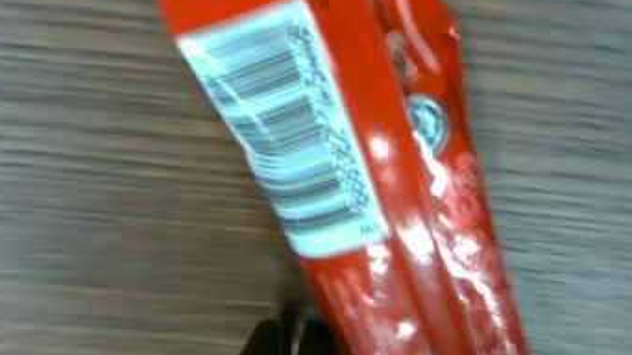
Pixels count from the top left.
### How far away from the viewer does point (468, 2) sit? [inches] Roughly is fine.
3 inches

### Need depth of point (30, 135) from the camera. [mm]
82 millimetres

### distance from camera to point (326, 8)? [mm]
71 millimetres

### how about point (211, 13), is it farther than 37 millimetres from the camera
yes

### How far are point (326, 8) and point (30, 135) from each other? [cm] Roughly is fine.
5 centimetres

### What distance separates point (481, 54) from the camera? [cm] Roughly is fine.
8 centimetres

